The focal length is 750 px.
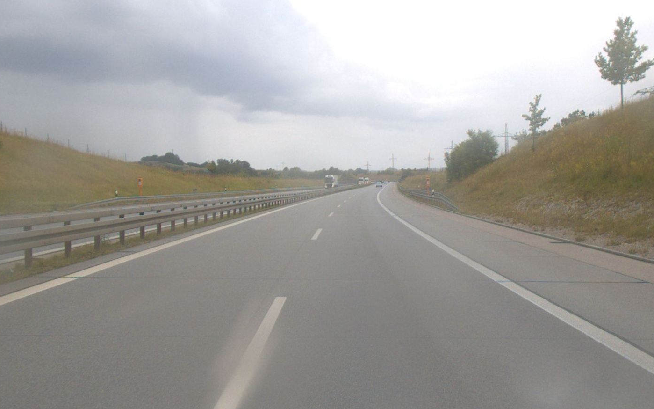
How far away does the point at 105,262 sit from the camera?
15087mm

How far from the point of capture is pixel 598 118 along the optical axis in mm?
54882

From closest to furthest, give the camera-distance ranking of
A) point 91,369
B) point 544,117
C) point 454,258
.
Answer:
point 91,369 < point 454,258 < point 544,117

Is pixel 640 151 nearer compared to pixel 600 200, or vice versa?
pixel 600 200

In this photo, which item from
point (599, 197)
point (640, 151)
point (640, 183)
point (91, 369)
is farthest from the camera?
point (640, 151)

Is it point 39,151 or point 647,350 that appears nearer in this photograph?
point 647,350

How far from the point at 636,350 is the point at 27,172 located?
208 ft

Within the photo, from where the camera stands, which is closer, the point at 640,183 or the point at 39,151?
the point at 640,183

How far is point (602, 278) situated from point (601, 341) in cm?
575

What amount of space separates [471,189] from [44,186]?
117ft

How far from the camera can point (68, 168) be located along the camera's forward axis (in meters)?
76.1

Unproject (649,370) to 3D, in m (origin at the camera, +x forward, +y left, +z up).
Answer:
(6.35, -2.75, -1.35)

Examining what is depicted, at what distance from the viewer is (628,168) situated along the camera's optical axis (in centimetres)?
2888

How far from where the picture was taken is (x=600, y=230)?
2283cm

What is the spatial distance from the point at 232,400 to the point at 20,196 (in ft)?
176

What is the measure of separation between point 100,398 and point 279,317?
142 inches

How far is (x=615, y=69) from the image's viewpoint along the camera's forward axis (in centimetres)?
4912

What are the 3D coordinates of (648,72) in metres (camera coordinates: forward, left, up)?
(47.43, -20.67, 8.10)

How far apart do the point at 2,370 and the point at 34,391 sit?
0.87 meters

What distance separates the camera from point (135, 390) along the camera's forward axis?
5.72 metres

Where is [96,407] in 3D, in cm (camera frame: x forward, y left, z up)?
(539, 161, -134)

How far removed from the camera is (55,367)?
21.4 ft

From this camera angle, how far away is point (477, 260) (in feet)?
52.7
